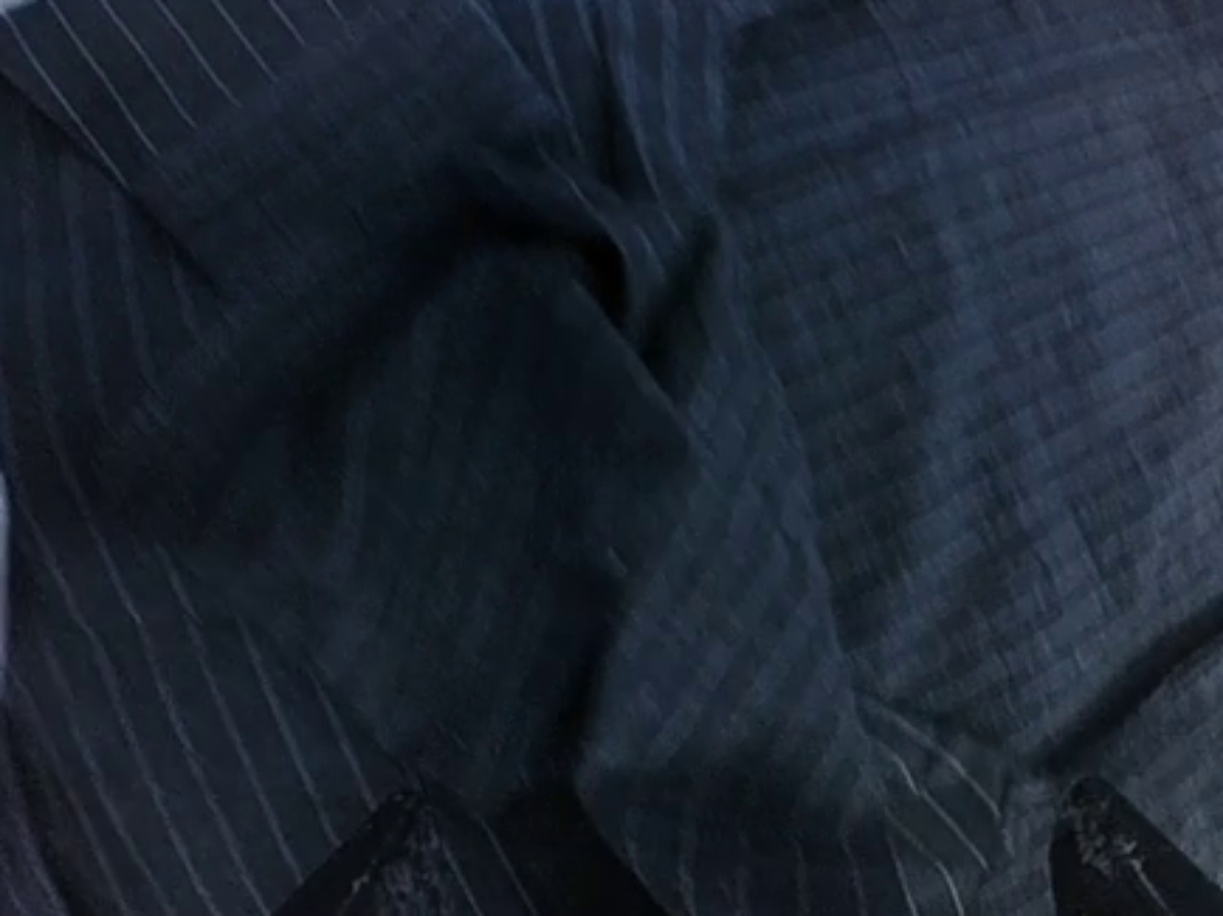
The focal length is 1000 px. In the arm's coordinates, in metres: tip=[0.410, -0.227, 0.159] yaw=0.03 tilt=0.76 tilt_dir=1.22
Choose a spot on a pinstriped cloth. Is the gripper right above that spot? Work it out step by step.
Pinstriped cloth: at (728, 426)
Where the gripper would land: (551, 696)
Offset right in the picture ≈ 0.041 m
Offset up in the picture ≈ 0.064 m
Picture right, in the arm's axes = (cos(yaw), sin(yaw)) = (cos(0.03), sin(0.03)) = (1.000, 0.030)
Picture up, in the arm's axes = (-sin(yaw), cos(yaw)) = (-0.030, 1.000)
Move = offset right × picture right + offset up × picture up = 0.041 × (1.000, 0.030) + 0.064 × (-0.030, 1.000) = (0.039, 0.065) m
Goal = tip + move = (0.410, -0.227) + (0.039, 0.065) = (0.449, -0.162) m
Distance to move = √(0.039² + 0.065²) = 0.076 m
Lined up (within 0.02 m)? 0.076 ≥ 0.02, so no
